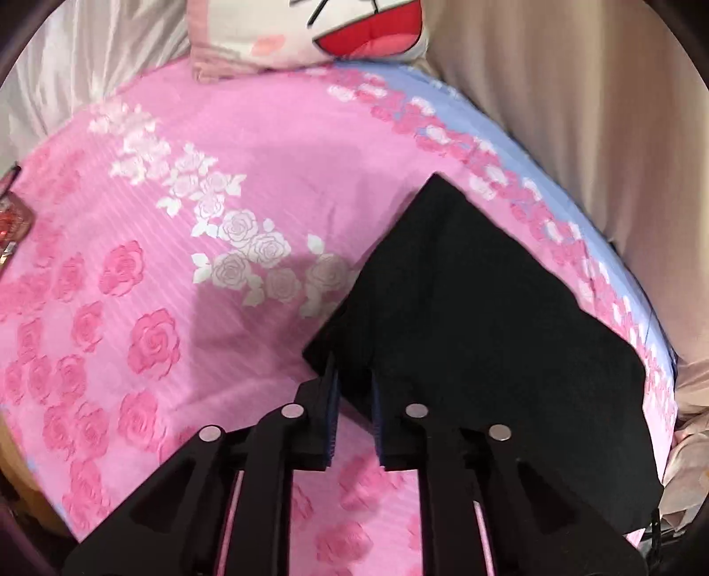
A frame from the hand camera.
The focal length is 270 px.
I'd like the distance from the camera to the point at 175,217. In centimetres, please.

14.8

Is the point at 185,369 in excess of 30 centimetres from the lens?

no

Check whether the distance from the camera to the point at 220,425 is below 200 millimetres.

yes

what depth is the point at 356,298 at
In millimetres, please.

143

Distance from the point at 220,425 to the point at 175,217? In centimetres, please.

13.1

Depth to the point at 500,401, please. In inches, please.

5.8

